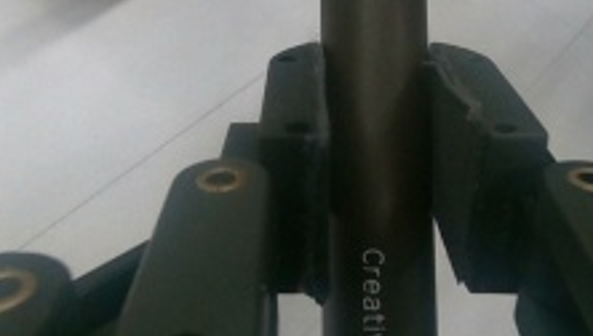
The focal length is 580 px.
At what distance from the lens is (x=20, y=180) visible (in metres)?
0.224

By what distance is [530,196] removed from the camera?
8.1 cm

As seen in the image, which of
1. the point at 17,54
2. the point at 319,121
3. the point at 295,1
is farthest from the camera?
the point at 295,1

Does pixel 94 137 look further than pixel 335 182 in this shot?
Yes

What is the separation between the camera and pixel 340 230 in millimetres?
96

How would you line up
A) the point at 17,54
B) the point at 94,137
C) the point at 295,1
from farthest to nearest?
1. the point at 295,1
2. the point at 17,54
3. the point at 94,137

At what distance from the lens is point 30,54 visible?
259 mm

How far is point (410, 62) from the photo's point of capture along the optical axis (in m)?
0.095

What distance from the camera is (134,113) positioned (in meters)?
0.244

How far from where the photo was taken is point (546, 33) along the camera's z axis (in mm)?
287

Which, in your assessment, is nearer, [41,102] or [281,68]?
[281,68]

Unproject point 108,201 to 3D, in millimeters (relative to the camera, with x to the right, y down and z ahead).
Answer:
(-69, 12, 220)

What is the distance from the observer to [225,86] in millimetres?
255

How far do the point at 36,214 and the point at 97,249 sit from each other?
2.7cm

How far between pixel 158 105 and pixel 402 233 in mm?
173

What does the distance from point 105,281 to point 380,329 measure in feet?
0.138

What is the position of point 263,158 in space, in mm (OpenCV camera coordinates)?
(-5, -1, 85)

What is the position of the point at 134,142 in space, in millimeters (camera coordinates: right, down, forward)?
(-64, -10, 236)

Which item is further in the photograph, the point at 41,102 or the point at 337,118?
the point at 41,102

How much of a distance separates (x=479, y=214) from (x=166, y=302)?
0.046 metres

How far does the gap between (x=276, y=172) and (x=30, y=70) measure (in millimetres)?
206

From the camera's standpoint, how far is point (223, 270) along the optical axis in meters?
0.064
